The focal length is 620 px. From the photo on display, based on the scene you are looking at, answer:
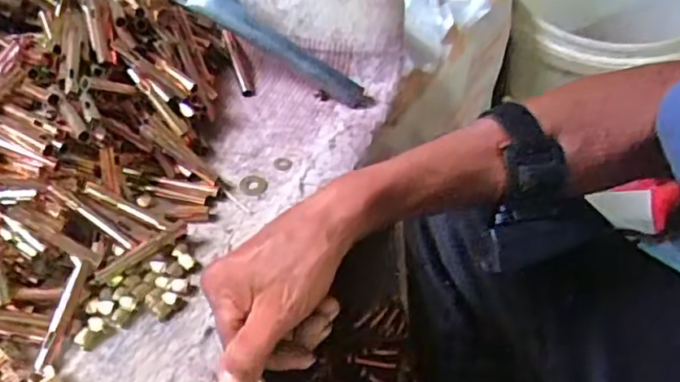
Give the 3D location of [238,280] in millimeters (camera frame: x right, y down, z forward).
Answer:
(-61, 53, 364)

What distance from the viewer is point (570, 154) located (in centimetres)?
40.9

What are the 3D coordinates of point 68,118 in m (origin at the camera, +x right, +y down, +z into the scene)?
(-0.230, -0.062, 0.500)

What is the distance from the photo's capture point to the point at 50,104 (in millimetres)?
506

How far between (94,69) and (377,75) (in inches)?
11.55

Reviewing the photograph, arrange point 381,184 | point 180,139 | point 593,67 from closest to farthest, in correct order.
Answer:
point 381,184 < point 180,139 < point 593,67

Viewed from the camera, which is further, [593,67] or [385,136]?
[593,67]

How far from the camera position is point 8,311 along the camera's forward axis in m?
0.437

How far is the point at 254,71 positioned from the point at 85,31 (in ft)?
0.613

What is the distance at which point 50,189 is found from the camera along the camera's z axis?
0.474 m

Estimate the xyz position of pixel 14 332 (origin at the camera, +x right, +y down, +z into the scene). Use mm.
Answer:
(-241, 105, 433)

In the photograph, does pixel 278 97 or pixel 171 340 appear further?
pixel 278 97

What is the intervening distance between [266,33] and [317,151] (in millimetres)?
137

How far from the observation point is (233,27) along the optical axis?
63.2 centimetres

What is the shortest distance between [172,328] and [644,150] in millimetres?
345

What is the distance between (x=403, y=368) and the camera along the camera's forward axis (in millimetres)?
957

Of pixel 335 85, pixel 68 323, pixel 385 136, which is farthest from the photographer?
pixel 385 136

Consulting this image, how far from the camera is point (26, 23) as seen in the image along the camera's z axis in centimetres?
66.2

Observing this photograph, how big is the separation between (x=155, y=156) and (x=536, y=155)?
1.085 feet

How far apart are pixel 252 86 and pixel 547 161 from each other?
0.358 metres

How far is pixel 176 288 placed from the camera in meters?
0.481

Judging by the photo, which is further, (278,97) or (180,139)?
(278,97)

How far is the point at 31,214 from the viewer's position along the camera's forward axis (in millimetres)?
469
